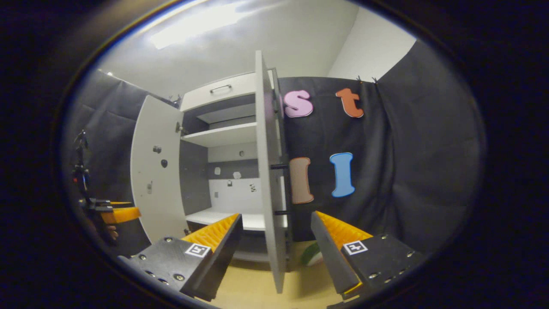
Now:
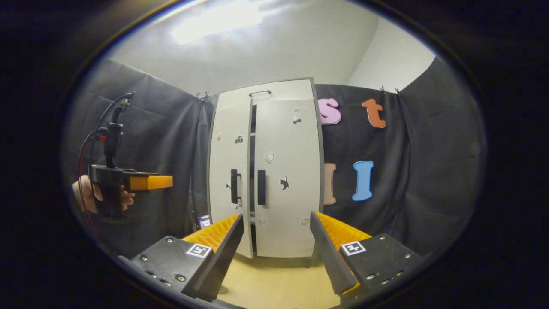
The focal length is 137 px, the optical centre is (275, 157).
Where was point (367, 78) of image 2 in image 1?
[346, 69]
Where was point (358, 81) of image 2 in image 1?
[337, 74]
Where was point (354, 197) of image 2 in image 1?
[334, 193]
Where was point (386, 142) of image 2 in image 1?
[365, 132]
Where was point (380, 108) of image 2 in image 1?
[356, 97]
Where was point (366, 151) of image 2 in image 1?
[343, 142]
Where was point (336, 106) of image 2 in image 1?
[307, 98]
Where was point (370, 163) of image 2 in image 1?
[349, 155]
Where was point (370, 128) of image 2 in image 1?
[346, 118]
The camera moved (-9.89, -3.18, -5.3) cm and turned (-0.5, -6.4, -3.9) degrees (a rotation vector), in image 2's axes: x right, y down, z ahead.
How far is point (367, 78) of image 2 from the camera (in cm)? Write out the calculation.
In image 1: (346, 69)
Lens distortion: too large to triangulate
Depth by eye ≈ 126.9 cm
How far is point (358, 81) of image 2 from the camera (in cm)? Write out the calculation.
In image 1: (337, 74)
Lens distortion: too large to triangulate
Depth by eye ≈ 154.2 cm
